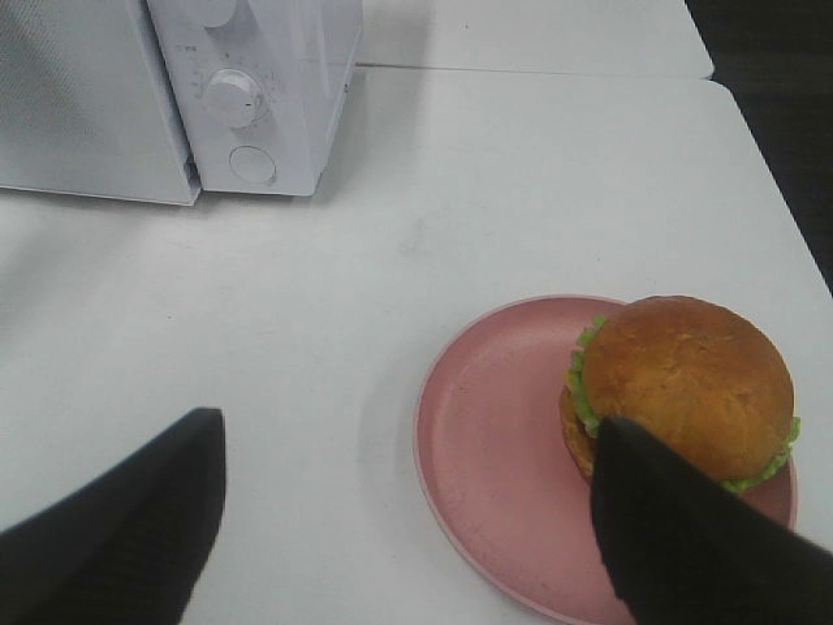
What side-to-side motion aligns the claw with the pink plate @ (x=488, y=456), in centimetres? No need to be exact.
5 centimeters to the right.
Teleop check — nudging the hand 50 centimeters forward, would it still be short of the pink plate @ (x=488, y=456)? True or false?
False.
